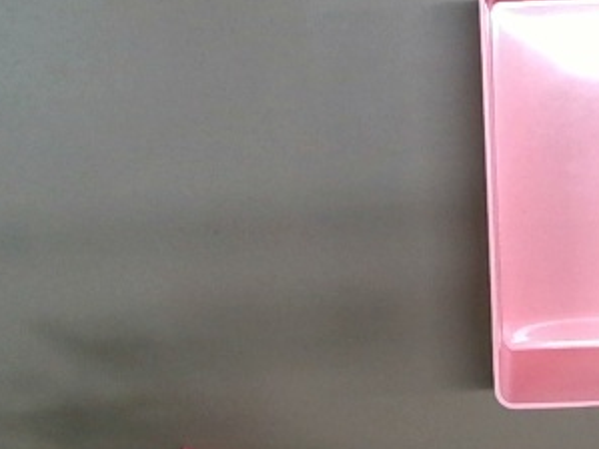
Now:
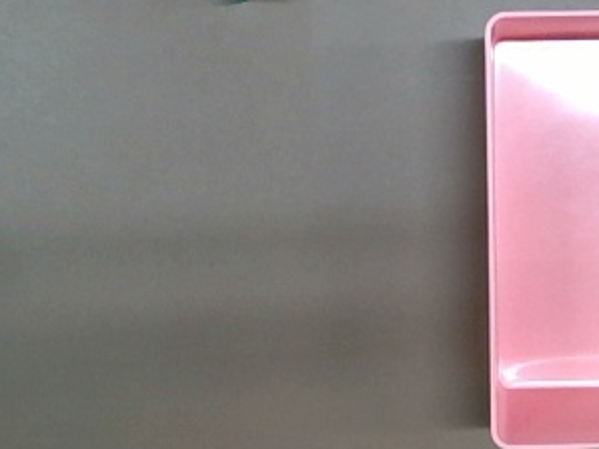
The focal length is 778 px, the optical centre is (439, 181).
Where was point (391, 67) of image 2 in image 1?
[388, 31]
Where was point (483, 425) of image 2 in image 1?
[487, 386]
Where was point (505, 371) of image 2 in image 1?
[509, 333]
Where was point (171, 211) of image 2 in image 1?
[174, 181]
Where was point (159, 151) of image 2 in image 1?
[160, 121]
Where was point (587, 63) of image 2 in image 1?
[585, 21]
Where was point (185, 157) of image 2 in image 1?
[186, 127]
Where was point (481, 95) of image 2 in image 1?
[479, 57]
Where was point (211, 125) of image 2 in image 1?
[211, 94]
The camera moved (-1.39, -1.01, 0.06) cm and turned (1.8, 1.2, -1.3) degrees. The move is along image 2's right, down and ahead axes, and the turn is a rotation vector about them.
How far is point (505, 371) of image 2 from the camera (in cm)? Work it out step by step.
Same point in image 1: (509, 333)
Lens distortion: small
Corrected for the turn = (509, 333) rotated by (-1.8, -1.2, 1.3) degrees = (489, 360)
Shift in x = 489 - 505 = -16 px
Pixels from centre = 489 - 439 = 50 px
Depth = (focal length * move right - pixels from centre * move ahead) / shift = (778 * (-1.39) - 50 * 0.06) / (-16) = (-1081.42 - 3) / (-16) = -1084.42 / (-16) = 67.8 cm
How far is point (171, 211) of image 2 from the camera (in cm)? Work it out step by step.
Same point in image 1: (174, 181)
Lens distortion: small
Corrected for the turn = (174, 181) rotated by (-1.8, -1.2, 1.3) degrees = (155, 199)
Shift in x = 155 - 171 = -16 px
Pixels from centre = 155 - 439 = -284 px
Depth = (focal length * move right - pixels from centre * move ahead) / shift = (778 * (-1.39) - (-284) * 0.06) / (-16) = (-1081.42 - (-17.04)) / (-16) = -1064.38 / (-16) = 66.5 cm
